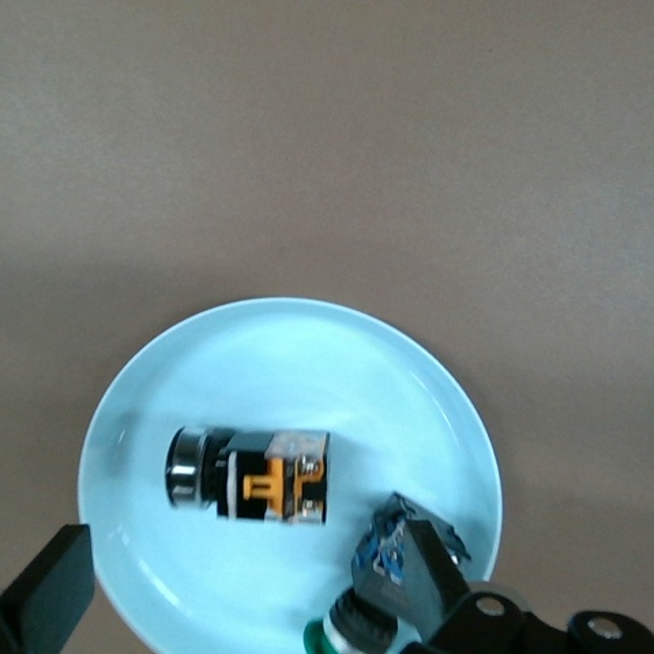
Operator: Would a block dropped immediately to the image-left of the green-blue switch near (x=364, y=623) crowd the space between the green-blue switch near (x=364, y=623) and the orange switch near (x=254, y=474)?
Robot: yes
Operator: If a tape measure were stretched from the green-blue switch near (x=364, y=623) to the orange switch near (x=254, y=474), which way would it unroll in the image, right or left?
Robot: left
